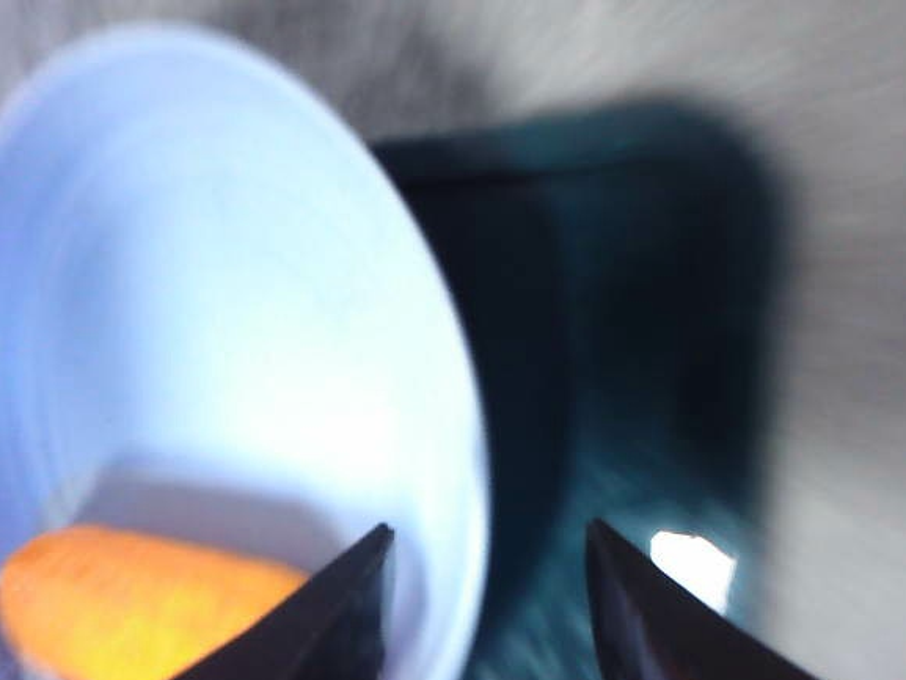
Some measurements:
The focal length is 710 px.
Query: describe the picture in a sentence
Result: A close-up of a round white dish with an orange object in it, next to a dark teal square-looking item on a greyish surface, with two dark gripper tips at the bottom.
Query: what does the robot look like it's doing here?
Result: It seems to be picking up or placing an orange item in a white dish.
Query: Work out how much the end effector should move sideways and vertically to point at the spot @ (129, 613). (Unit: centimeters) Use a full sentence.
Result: The gripper is lined up with the spot @ (129, 613) once it moves 9.1 cm left and 4.9 cm down.
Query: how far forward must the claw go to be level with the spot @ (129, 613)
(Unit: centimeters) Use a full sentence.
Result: The forward offset of the spot @ (129, 613) from the gripper's fingertips along the approach axis is 4.2 cm.
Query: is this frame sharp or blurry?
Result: blurry
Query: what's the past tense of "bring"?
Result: brought
